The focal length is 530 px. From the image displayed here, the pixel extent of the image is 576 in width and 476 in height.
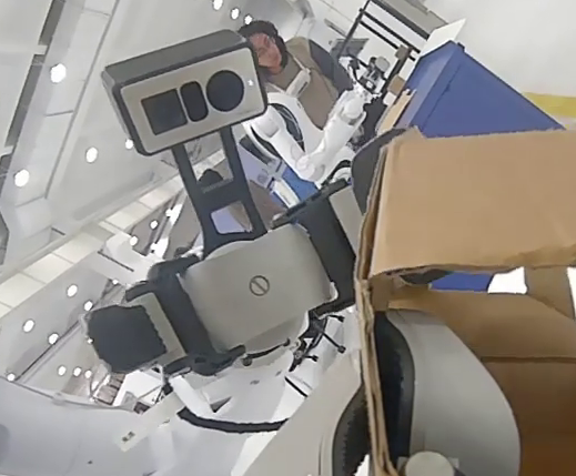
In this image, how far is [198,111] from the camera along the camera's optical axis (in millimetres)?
270

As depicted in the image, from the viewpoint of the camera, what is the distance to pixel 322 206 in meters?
0.230

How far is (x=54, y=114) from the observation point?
18.877ft

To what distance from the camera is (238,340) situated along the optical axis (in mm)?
230

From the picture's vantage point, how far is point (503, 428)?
9.0 centimetres

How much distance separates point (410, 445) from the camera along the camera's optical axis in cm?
9.3

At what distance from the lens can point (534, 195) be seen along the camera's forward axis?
10.9 centimetres

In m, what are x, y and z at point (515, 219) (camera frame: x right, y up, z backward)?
(0.044, 0.004, -0.101)

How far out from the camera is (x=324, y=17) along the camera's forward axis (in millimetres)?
6817

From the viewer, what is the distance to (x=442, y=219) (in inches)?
4.15

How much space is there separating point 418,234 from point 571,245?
1.07 inches

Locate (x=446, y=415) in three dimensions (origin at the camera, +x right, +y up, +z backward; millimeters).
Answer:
(30, -32, -92)

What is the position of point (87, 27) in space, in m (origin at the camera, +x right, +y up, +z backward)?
(-1.839, 1.958, -5.670)
